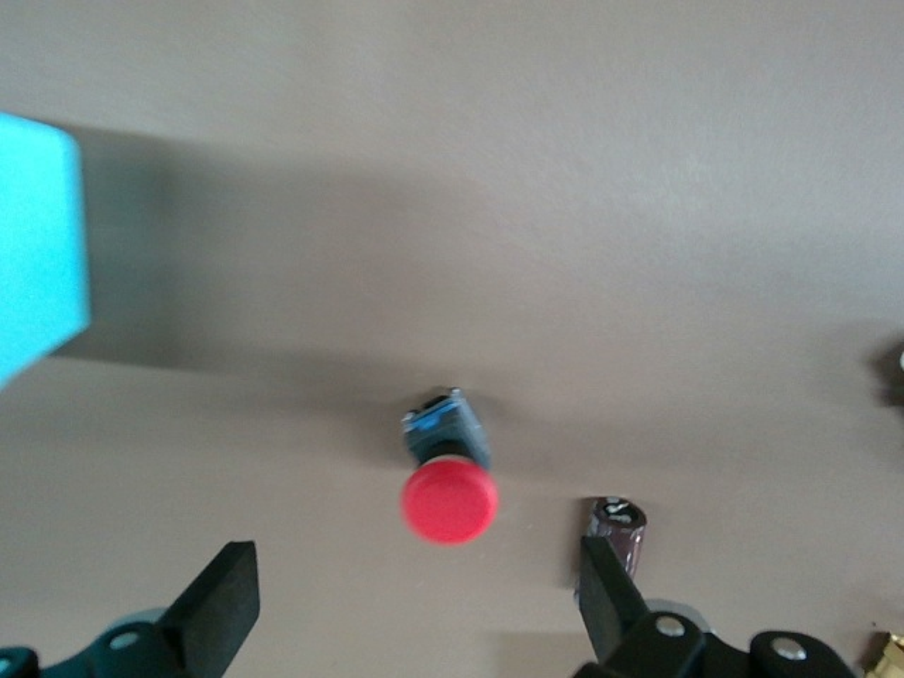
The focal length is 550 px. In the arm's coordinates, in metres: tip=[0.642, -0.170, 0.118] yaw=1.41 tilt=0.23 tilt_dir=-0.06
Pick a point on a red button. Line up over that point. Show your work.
Red button: pixel (449, 497)
Where the gripper would land: (428, 421)
Offset right in the image ≈ 0.008 m
Offset up in the image ≈ -0.015 m
Image right, in the arm's axes = (cos(yaw), sin(yaw)) = (cos(1.41), sin(1.41)) = (0.160, 0.987)
Image up, in the arm's axes = (-sin(yaw), cos(yaw)) = (-0.987, 0.160)
Move = offset right × image right + offset up × image up = 0.008 × (0.160, 0.987) + (-0.015) × (-0.987, 0.160) = (0.016, 0.005) m
New position = tip + move = (0.642, -0.170) + (0.016, 0.005) = (0.658, -0.165) m
Distance to move = √(0.016² + 0.005²) = 0.017 m
Lined up already (within 0.02 m)? 0.017 < 0.02, so yes
